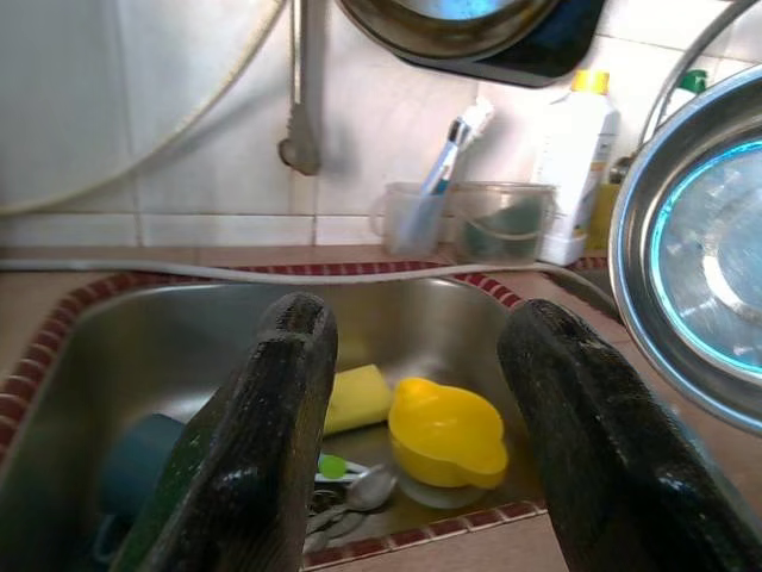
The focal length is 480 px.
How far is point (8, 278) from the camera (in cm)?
40.0
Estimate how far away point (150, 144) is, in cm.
46.6
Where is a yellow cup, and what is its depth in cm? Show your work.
Location: (447, 435)
Edge pixels: (388, 422), (506, 452)
Size in the image = √((506 - 388)² + (452 - 422)²) = 122 px
True size ≈ 10.5 cm
Distance = focal length · true size / size in the image = 480 · 10.5 / 122 = 41.3 cm
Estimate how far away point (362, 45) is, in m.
0.499
